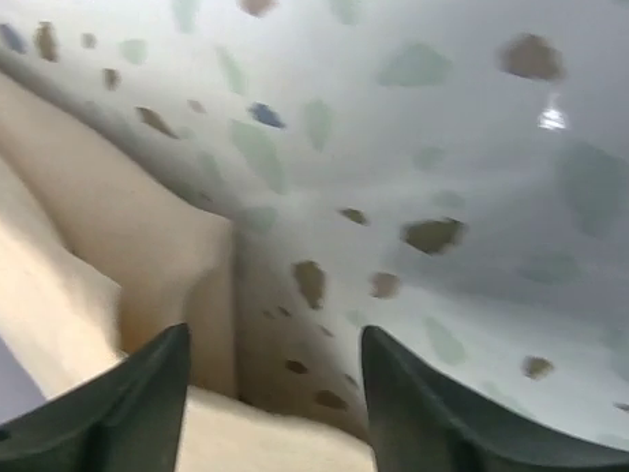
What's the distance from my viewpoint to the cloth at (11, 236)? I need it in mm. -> roughly 173 millimetres
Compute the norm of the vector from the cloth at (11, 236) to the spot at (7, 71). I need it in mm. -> roughly 99 millimetres
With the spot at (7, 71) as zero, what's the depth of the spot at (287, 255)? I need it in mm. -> roughly -44 millimetres
